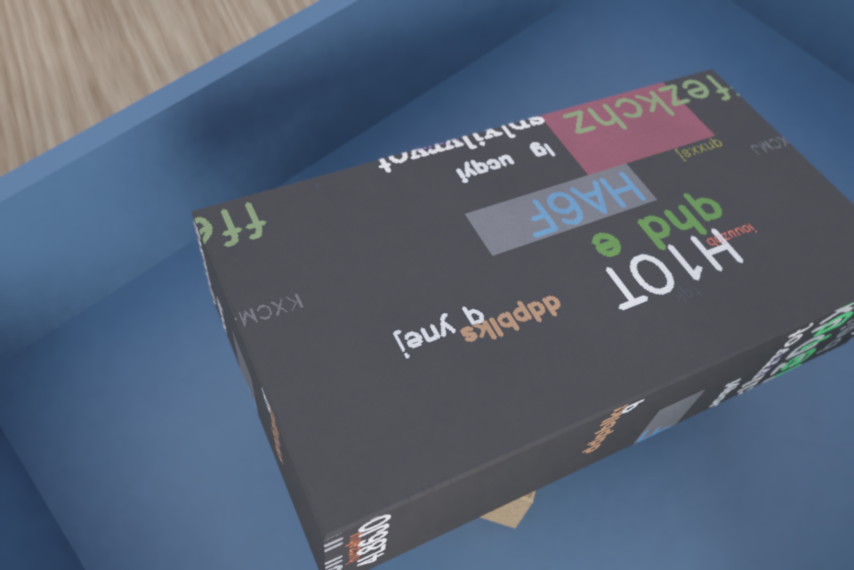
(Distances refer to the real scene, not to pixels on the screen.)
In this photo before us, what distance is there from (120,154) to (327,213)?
0.314 ft

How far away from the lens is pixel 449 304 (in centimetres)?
18.0

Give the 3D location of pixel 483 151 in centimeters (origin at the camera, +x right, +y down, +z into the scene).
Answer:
(1.6, -3.9, 21.3)

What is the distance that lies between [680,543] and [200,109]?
0.732 ft

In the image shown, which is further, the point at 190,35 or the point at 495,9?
the point at 190,35

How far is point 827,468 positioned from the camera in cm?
26.3

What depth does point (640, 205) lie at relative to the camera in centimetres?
20.6

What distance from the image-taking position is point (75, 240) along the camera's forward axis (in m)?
0.259

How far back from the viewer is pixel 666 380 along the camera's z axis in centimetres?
17.3

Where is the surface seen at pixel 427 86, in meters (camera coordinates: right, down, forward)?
(0.000, -0.092, 0.341)

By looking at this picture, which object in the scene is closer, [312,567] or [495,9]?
[312,567]

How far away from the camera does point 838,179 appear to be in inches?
12.73

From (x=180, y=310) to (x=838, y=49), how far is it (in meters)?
0.320

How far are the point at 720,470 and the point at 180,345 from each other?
0.206 meters

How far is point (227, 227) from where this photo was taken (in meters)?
0.187

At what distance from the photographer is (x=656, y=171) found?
21.5 cm
